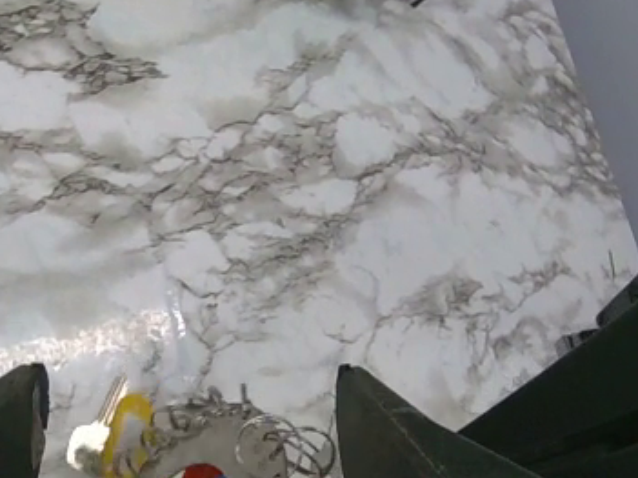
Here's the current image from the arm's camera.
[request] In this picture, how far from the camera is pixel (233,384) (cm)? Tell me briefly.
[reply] 40.4 cm from the camera.
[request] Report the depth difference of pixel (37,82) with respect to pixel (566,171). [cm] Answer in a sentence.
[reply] My estimate is -37.5 cm.
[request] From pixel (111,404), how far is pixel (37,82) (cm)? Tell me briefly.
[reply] ~18.0 cm
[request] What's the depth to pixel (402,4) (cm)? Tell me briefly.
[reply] Roughly 65.0 cm from the viewpoint.
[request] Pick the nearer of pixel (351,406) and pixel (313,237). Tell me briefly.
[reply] pixel (351,406)
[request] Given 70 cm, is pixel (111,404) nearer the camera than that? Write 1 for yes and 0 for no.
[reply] 1
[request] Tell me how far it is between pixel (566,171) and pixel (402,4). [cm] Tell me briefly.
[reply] Around 24.4 cm.
